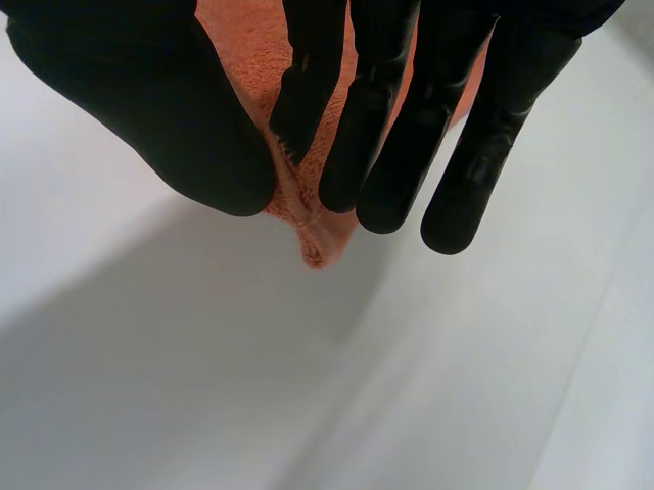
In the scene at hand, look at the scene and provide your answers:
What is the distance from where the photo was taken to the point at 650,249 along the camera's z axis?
35.6 cm

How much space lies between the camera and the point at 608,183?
1.189ft

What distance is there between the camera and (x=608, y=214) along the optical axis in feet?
1.140

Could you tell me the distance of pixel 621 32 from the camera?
545mm

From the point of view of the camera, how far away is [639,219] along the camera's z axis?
0.363m

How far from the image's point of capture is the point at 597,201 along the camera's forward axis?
34.8cm

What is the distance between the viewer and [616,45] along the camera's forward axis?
1.742 ft

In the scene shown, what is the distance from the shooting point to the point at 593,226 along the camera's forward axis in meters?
0.335
